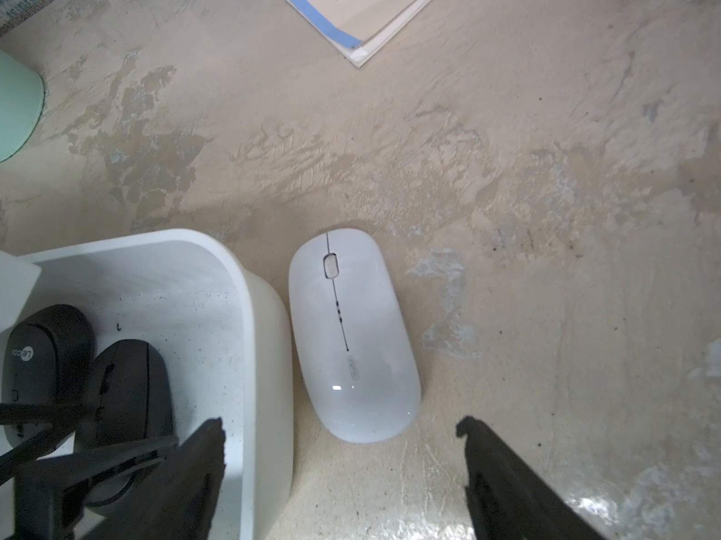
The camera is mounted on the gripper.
Going 2 cm along the direction the fingers point: short of the white mouse at [358, 368] still? Answer yes or no. Yes.
Fingertips to the black mouse at [52, 340]: how far? Tell me briefly. About 23.3 cm.
How far across, left or right, is the white mouse at [358, 368] from the jaws? Tell me briefly. I'd say 0.7 cm to the right.
